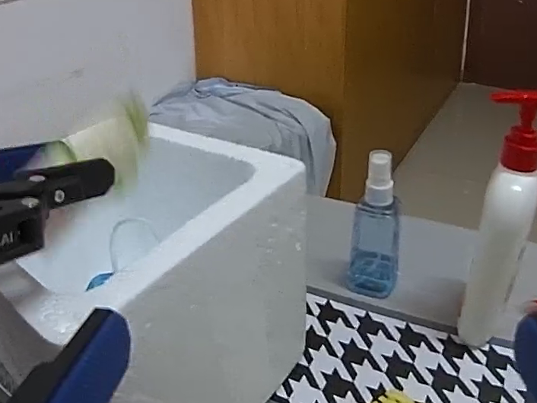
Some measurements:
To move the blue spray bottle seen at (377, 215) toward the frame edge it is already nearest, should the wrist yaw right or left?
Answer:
Left.
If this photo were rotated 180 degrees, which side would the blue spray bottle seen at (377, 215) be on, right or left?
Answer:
Left.
